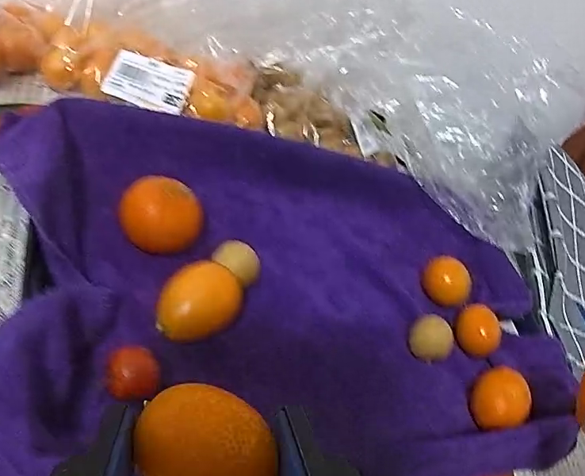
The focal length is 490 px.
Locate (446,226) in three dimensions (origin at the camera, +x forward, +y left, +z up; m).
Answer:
(0.369, -0.121, 0.011)

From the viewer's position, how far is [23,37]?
0.294m

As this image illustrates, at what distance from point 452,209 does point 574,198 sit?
0.754ft

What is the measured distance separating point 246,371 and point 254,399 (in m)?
0.014

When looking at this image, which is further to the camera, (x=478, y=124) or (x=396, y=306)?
(x=478, y=124)

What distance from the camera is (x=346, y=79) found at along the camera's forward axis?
14.81 inches

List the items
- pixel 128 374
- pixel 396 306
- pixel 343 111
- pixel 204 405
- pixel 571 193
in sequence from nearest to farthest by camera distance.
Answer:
pixel 204 405 → pixel 128 374 → pixel 396 306 → pixel 343 111 → pixel 571 193

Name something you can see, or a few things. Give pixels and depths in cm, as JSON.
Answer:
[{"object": "smooth oval orange citrus fruit", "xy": [206, 451], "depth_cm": 10.1}, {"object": "fuzzy purple cloth", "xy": [315, 220], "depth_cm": 32.5}]

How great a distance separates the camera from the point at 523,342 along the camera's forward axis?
31.9 centimetres

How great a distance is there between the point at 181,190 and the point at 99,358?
0.094m

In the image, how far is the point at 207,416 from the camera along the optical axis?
107mm

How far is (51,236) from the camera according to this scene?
0.188m

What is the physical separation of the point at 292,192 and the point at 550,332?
0.801ft

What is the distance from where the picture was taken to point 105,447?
90 mm

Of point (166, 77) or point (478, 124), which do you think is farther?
point (478, 124)

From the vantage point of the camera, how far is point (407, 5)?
0.369m

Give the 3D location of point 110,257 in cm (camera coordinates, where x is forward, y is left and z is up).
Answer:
(22.5, 8.8, -0.9)

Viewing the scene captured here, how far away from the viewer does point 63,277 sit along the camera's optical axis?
18.8 centimetres
